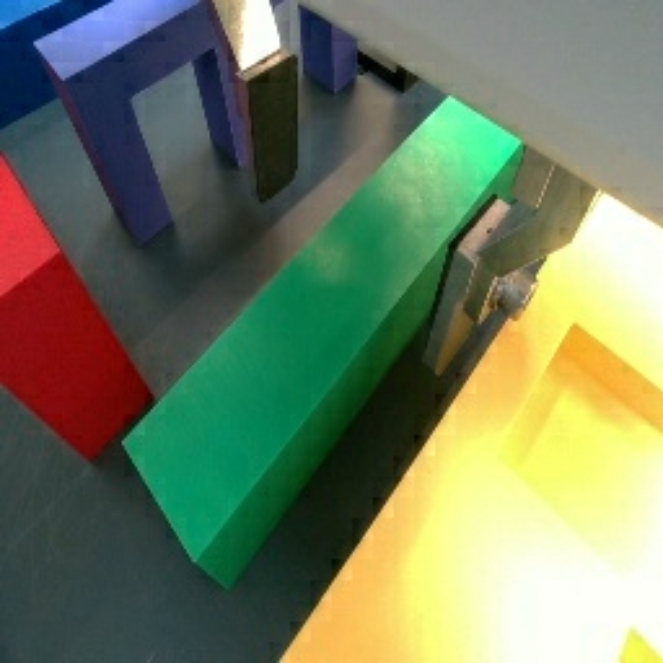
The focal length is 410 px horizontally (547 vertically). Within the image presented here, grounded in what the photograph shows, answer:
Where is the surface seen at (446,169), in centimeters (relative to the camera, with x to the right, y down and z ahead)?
(5.0, -5.0, 16.4)

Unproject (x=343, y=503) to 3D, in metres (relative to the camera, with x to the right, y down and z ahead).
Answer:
(0.007, 0.046, 0.145)

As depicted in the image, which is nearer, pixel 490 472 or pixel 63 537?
pixel 490 472

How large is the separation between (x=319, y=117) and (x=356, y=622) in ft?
0.70

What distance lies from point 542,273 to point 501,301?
0.060ft

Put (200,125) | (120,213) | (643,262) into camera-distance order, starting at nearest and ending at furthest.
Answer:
1. (643,262)
2. (120,213)
3. (200,125)

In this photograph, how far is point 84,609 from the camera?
0.13 meters

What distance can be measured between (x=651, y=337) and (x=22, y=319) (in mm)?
172

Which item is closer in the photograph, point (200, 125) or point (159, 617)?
point (159, 617)

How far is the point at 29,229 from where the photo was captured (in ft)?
0.38

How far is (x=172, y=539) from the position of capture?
14.2 centimetres

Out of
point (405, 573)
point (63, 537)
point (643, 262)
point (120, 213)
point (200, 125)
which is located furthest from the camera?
point (200, 125)

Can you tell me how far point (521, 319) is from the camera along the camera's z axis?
0.11 meters

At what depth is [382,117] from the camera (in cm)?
23.8

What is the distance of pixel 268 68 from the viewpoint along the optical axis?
0.406ft

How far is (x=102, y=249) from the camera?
203 mm

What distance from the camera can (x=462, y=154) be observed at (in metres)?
0.17

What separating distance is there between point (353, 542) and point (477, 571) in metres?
0.06

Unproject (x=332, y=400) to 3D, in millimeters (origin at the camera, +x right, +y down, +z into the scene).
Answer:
(3, 16, 131)

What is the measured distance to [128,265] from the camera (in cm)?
19.8

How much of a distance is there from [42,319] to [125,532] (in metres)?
0.06

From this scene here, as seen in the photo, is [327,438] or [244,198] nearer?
[327,438]

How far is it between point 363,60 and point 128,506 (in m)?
0.23
